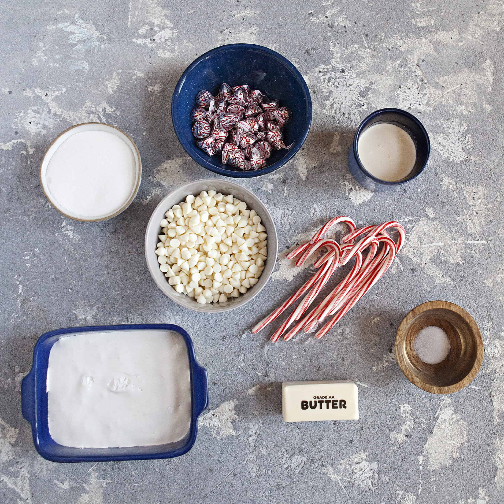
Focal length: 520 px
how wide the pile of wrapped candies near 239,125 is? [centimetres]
about 11.6 centimetres

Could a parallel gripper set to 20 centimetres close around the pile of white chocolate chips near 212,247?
yes

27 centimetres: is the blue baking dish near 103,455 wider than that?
no

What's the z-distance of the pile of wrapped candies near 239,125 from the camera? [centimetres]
about 56.7 centimetres

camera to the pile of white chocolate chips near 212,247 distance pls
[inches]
about 22.3 inches

